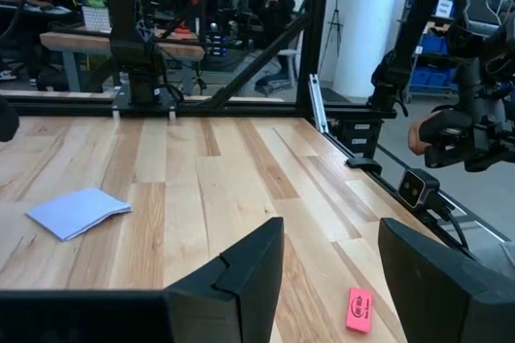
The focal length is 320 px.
lens-to-pink eraser at (x=360, y=299) distance ... 28 cm.
the pink eraser at (x=360, y=299) real width ... 2 cm.
